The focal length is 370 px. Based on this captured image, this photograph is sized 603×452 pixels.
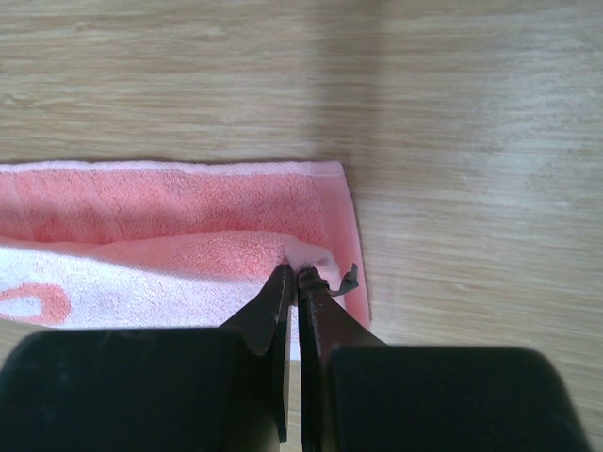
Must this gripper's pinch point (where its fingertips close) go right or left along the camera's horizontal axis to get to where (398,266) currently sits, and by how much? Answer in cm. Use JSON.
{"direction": "right", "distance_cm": 5.0}

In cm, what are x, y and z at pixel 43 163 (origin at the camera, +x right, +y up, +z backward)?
(-14.5, 3.5, -20.5)

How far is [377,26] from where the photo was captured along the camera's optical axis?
126 millimetres

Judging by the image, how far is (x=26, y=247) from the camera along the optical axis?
0.23 meters

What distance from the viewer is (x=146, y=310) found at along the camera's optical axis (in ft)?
0.75

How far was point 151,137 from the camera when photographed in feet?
0.58

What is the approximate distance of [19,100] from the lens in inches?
7.34

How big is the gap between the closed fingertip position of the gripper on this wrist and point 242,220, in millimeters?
50

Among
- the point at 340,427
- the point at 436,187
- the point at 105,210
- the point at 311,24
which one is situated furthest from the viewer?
the point at 105,210

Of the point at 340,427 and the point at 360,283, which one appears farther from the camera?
the point at 360,283

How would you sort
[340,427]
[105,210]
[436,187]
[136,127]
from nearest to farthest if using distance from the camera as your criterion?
1. [340,427]
2. [436,187]
3. [136,127]
4. [105,210]

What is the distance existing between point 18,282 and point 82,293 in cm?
5.4

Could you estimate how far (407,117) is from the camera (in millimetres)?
140

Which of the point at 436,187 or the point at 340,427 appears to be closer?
the point at 340,427

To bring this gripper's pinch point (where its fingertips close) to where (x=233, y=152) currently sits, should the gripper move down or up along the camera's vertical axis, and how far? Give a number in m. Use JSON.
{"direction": "up", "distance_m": 0.052}

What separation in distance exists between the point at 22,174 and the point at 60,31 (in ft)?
0.31

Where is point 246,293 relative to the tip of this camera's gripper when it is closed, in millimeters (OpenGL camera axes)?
(-27, -17, -44)

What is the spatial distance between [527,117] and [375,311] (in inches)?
4.71

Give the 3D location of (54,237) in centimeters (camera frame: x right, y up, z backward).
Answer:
(-15.6, -0.8, -22.9)

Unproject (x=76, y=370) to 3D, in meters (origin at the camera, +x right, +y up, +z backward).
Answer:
(-0.020, -0.013, -0.032)

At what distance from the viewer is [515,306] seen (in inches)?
6.92

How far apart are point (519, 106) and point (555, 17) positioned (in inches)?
1.08

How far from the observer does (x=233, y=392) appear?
0.04 m

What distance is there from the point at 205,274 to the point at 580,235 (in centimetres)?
17.1

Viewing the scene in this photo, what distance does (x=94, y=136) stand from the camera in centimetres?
18.7

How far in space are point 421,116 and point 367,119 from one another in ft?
0.07

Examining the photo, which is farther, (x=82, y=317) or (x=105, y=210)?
(x=82, y=317)
